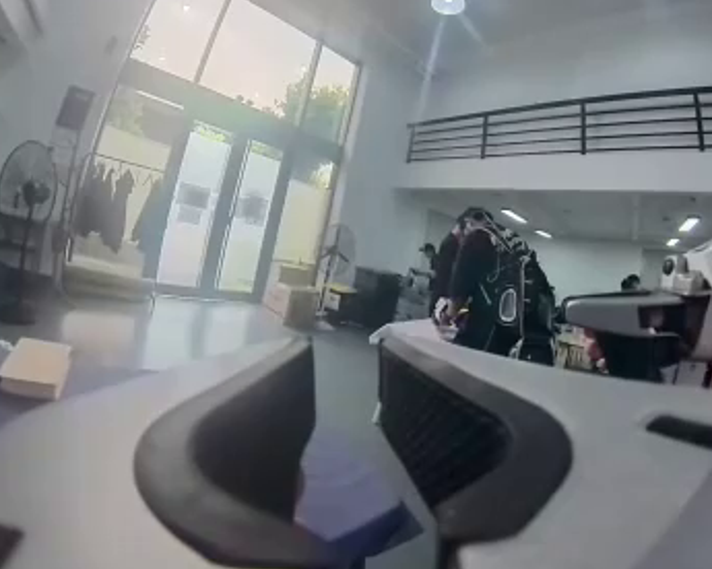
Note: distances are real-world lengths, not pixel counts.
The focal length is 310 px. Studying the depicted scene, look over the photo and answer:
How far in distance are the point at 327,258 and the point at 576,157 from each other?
4.063 meters

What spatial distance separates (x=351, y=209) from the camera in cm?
520.0

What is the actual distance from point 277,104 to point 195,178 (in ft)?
5.618

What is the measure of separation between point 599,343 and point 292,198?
4791 mm

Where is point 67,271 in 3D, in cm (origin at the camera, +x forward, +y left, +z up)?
(270.6, 311.8, -6.9)

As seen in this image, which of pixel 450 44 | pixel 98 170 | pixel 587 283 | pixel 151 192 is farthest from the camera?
pixel 587 283

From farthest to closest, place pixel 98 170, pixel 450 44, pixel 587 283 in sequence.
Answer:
pixel 587 283 > pixel 450 44 > pixel 98 170

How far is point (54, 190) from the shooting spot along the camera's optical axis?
2229 mm

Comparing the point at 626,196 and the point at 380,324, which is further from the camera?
the point at 380,324

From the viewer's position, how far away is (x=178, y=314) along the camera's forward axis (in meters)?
3.430

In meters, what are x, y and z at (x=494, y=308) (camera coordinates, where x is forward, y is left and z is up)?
(1.529, -0.684, -0.140)

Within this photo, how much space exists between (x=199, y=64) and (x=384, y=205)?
3.938 meters

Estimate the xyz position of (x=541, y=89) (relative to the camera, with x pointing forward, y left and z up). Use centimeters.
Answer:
(384.5, -303.9, 289.2)

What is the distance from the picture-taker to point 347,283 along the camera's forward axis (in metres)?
5.205

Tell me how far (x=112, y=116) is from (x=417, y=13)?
16.662 ft

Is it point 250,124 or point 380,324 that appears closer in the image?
point 250,124

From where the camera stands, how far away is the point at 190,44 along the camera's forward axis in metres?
2.930

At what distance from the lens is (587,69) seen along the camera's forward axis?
3.309 meters

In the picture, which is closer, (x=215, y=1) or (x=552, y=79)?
(x=215, y=1)

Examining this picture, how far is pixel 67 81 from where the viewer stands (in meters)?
2.023

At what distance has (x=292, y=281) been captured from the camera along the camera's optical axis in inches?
182.43

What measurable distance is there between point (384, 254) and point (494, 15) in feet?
15.715

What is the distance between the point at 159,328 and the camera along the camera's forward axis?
2920 mm
